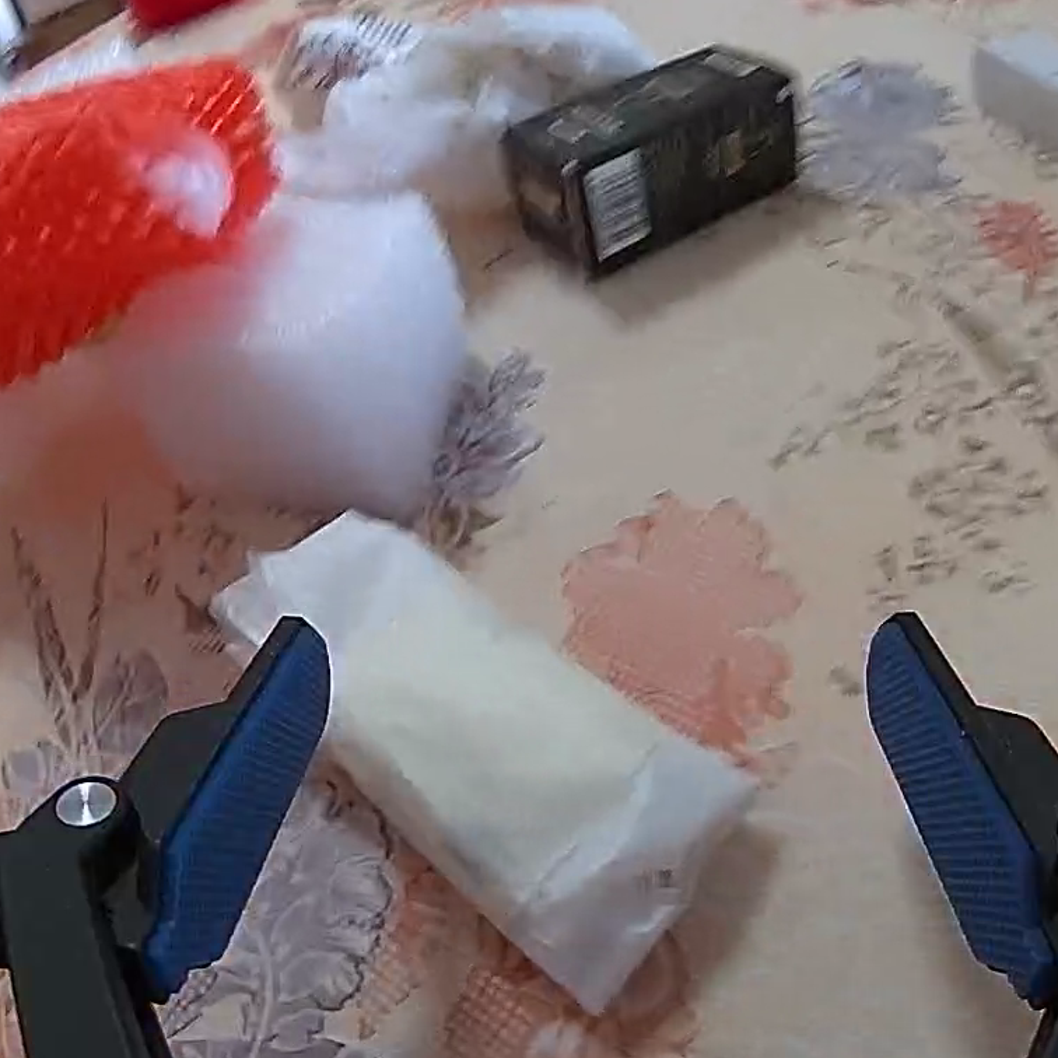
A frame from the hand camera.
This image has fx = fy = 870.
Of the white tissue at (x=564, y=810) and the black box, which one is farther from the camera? black box
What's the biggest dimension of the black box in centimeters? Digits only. 9.0
